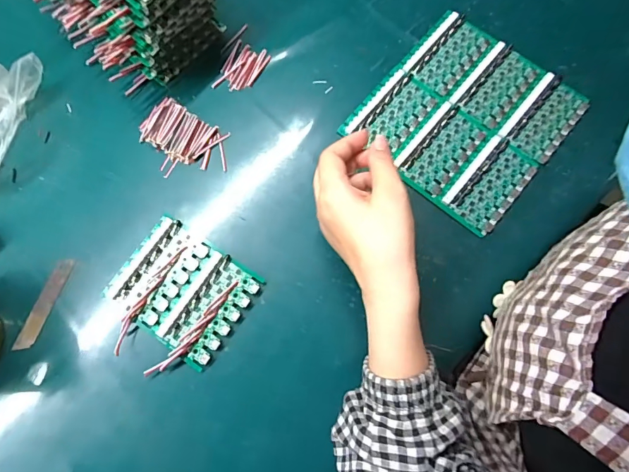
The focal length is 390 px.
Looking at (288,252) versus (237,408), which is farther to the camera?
(288,252)

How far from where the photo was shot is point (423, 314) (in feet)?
1.281

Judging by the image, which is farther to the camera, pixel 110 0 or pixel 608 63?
pixel 608 63

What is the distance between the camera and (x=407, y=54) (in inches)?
18.27

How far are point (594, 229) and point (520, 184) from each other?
13.4cm

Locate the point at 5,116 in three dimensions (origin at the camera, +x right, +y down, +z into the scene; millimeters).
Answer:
(-305, -118, 364)

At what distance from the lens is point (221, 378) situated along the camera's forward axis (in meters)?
0.363

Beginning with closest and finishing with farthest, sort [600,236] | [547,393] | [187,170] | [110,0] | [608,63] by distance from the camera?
[547,393]
[600,236]
[110,0]
[187,170]
[608,63]

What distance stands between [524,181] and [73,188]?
477 mm

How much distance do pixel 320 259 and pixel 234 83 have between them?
8.90 inches

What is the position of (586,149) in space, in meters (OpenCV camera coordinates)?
(0.281, -0.090, 0.442)

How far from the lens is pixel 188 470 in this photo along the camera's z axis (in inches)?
13.32

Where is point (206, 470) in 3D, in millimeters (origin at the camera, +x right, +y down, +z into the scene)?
(-97, 207, 339)

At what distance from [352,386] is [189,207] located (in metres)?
0.239

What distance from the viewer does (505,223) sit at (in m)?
0.421

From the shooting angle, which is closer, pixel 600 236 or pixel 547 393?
pixel 547 393

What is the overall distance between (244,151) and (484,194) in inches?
10.05

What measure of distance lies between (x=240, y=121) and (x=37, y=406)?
1.140 feet

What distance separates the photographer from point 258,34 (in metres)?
0.459

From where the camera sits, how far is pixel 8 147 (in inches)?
16.15

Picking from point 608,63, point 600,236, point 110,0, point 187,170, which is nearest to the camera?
point 600,236

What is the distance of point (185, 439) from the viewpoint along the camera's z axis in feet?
1.136

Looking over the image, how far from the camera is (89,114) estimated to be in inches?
16.93
